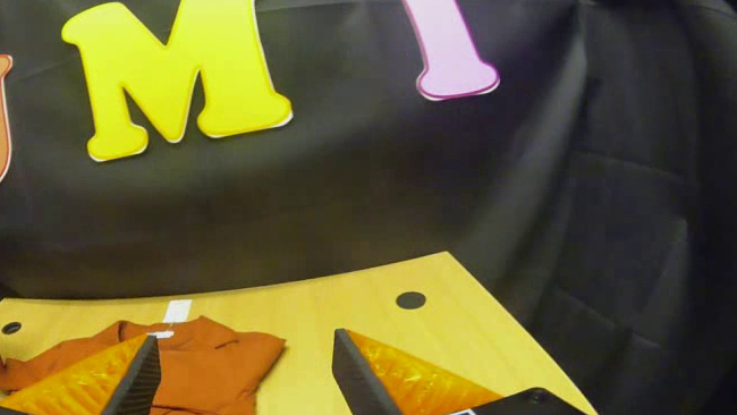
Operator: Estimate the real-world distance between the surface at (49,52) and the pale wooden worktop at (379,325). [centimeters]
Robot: The distance is about 80.1 cm.
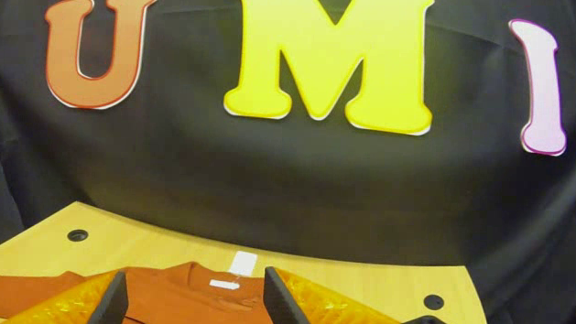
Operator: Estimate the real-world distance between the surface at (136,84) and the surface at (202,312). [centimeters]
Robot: The distance is about 49.6 cm.
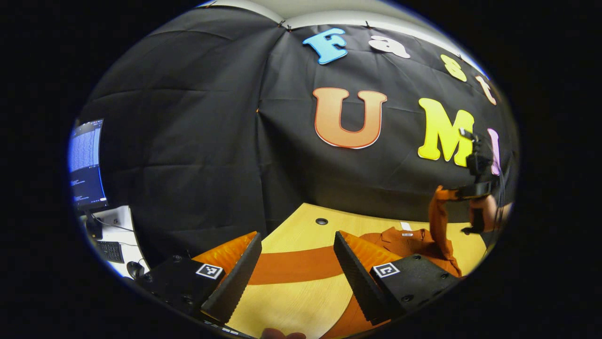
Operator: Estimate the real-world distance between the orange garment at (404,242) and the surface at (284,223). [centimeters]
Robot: The distance is about 45.1 cm.
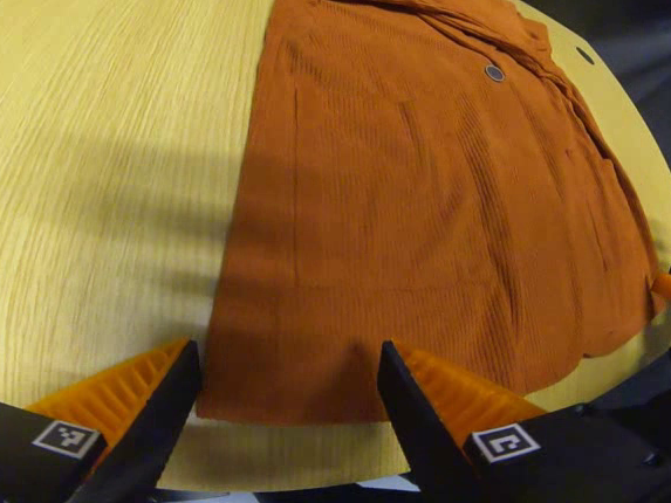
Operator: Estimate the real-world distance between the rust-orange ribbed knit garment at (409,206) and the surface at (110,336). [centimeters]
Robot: The distance is about 16.1 cm.
